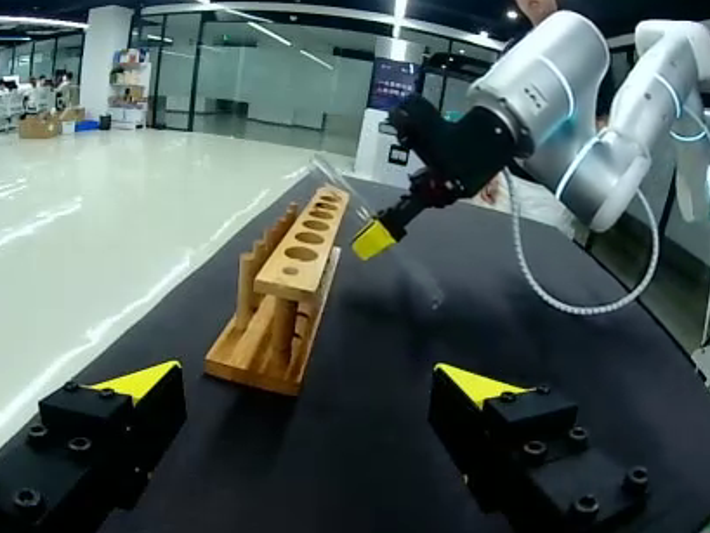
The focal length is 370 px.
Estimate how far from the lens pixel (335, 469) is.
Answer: 19.1 cm
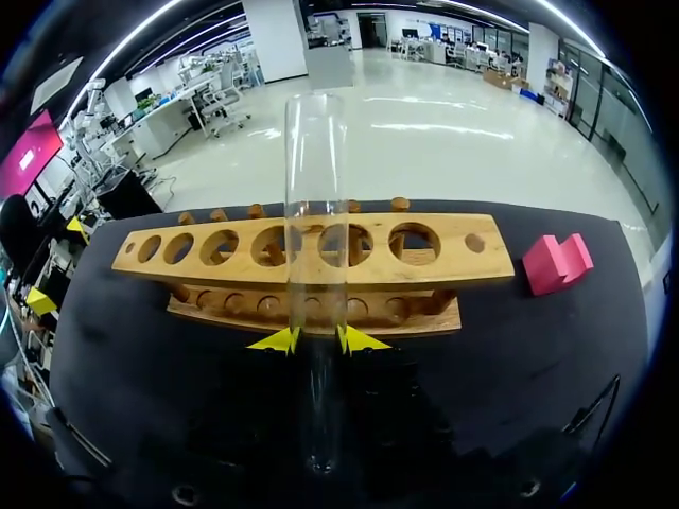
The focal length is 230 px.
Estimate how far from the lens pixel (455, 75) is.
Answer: 318.4 cm
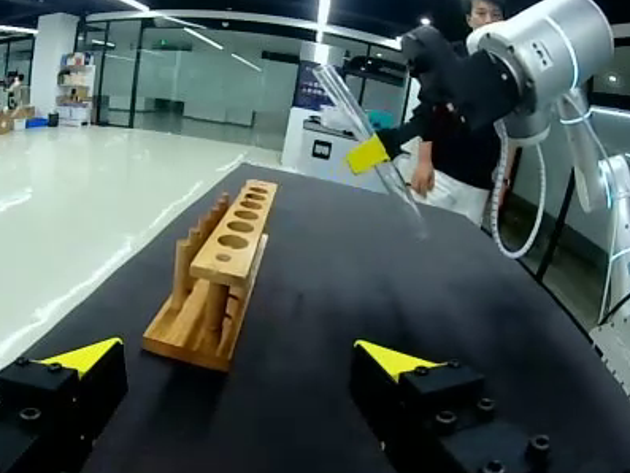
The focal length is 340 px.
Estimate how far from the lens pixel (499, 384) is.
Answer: 27.0 cm
